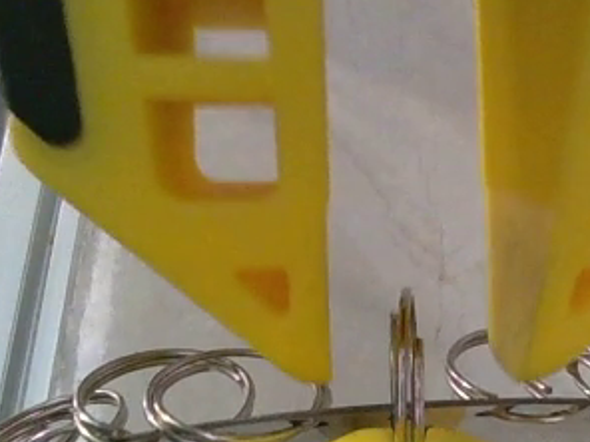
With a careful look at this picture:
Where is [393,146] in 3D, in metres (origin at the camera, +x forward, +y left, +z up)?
(0.346, -0.044, 0.033)

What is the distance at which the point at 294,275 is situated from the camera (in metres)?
0.074

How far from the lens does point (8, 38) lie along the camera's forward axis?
63mm

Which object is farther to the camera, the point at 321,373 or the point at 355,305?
the point at 355,305

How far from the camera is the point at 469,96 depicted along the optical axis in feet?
1.159

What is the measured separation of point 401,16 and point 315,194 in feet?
1.049

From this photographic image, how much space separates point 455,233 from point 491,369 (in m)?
0.059

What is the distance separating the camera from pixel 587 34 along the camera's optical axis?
64 mm

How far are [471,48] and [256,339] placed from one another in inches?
12.29

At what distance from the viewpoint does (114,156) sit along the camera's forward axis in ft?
0.224

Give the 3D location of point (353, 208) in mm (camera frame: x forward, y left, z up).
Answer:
(336, -26, 6)

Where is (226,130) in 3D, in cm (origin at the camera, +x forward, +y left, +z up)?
(35.2, 3.0, 4.0)

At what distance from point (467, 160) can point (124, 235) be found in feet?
0.939

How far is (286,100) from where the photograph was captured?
0.066m

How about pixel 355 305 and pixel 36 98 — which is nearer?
pixel 36 98

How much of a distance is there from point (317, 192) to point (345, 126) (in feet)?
0.933

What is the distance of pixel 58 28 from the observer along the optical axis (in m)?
0.063

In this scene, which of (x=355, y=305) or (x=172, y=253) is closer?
(x=172, y=253)

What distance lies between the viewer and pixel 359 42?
36.6cm

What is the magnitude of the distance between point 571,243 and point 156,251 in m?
0.038

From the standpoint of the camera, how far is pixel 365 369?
31.1 cm
